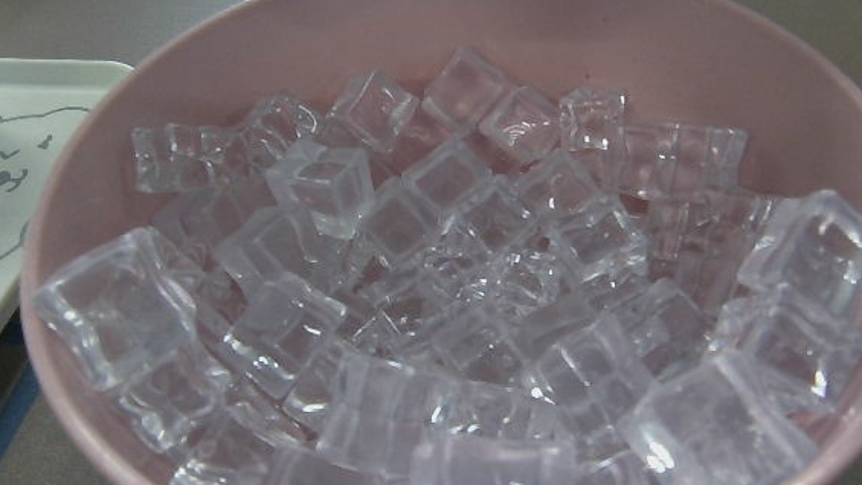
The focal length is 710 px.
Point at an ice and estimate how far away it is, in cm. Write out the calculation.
Pixel: (719, 447)
Edge pixels: (657, 477), (766, 404)
Apparent span = √((766 - 657)² + (477 - 404)²) = 131 px
Real span ≈ 2.4 cm
Depth = focal length × real span / apparent span = 710 × 2.4 / 131 = 13.0 cm
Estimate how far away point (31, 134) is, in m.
0.335
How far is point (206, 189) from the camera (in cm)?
20.3
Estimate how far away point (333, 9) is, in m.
0.234
